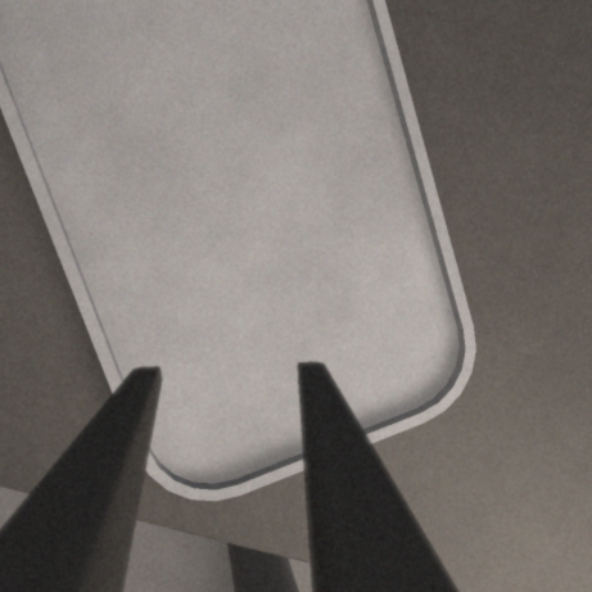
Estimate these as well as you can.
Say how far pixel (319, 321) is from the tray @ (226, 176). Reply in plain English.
The estimated distance from the tray @ (226, 176) to pixel (319, 321) is 3.4 inches.
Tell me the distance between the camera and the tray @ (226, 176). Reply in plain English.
Measured from the camera, the tray @ (226, 176) is 10.8 inches away.
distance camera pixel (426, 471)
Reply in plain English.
From the viewpoint of this photo, pixel (426, 471) is 12.7 inches away.
